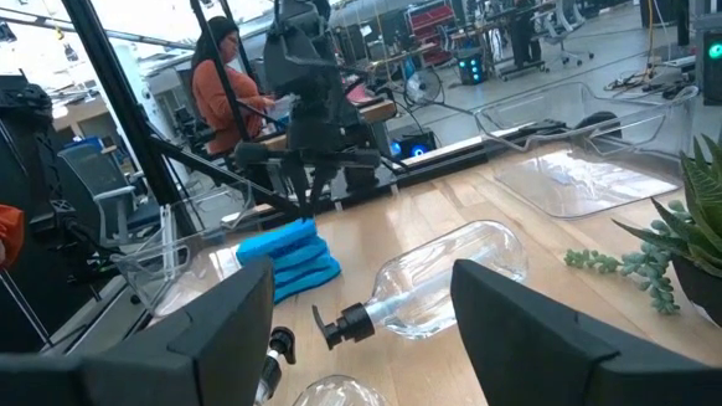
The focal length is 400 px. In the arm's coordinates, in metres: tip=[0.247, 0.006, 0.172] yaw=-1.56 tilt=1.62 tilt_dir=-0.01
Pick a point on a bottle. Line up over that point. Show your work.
Bottle: at (408, 308)
Where the gripper would land: below the image
Gap right in the image ≈ 0.020 m
Gap up in the image ≈ 0.214 m
Image right, in the arm's axes = (cos(yaw), sin(yaw)) = (cos(-1.56), sin(-1.56)) = (0.011, -1.000)
Image up, in the arm's axes = (-sin(yaw), cos(yaw)) = (1.000, 0.011)
Move = gap right * image right + gap up * image up = 0.020 * (0.011, -1.000) + 0.214 * (1.000, 0.011) = (0.214, -0.018) m
Goal = tip + move = (0.247, 0.006) + (0.214, -0.018) = (0.461, -0.012) m
Distance to move = sqrt(0.214^2 + (-0.018)^2) = 0.215 m
Lined up before the move (within 0.02 m)? 0.215 >= 0.02, so no
